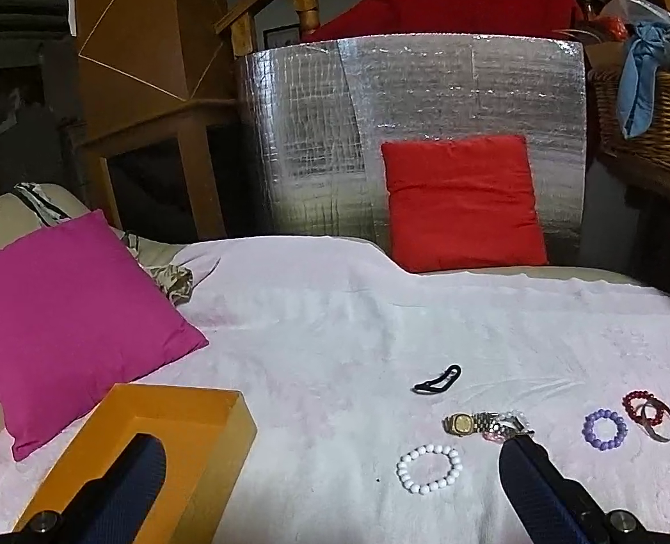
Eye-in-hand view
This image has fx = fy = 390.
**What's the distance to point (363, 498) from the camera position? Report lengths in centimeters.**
33.4 cm

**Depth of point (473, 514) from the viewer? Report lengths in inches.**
11.6 in

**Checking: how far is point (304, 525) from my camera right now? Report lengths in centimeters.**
30.9 cm

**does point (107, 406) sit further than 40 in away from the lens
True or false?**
false

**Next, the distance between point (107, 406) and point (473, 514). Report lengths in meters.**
0.448 m

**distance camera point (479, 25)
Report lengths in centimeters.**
89.1 cm

